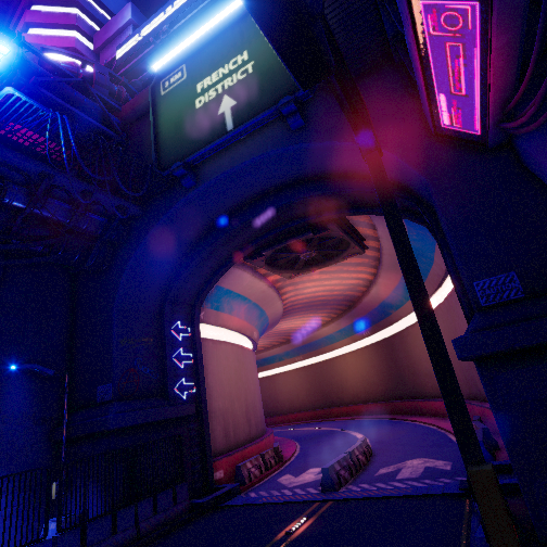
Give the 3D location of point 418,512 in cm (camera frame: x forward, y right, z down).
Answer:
(972, 404, 666)

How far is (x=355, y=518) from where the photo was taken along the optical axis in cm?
1027

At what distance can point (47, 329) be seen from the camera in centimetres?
1555

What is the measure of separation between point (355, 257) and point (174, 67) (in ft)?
52.4

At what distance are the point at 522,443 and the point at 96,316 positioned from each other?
51.4 ft

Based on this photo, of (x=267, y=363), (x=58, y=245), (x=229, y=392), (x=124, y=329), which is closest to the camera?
(x=58, y=245)

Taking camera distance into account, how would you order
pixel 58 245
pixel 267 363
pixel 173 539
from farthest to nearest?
pixel 267 363 → pixel 58 245 → pixel 173 539

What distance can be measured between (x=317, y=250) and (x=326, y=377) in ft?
110

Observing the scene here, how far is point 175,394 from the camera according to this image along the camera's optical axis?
16300 mm

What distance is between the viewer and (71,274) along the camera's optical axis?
680 inches

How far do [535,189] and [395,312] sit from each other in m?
25.5

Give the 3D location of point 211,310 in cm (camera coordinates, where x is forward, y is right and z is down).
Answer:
(2099, -372, 223)

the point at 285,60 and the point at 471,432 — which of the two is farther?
the point at 471,432

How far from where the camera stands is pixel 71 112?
15148 millimetres

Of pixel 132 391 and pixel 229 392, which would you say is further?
pixel 229 392

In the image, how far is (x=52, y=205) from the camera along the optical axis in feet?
43.1

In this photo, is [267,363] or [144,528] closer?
[144,528]

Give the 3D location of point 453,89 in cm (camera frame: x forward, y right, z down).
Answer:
(747, 397, -406)

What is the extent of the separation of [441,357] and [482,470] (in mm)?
1058

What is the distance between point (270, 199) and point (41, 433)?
13300 millimetres

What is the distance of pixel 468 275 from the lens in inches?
334

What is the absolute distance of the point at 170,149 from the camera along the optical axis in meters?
14.6

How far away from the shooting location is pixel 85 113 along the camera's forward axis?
52.8 feet
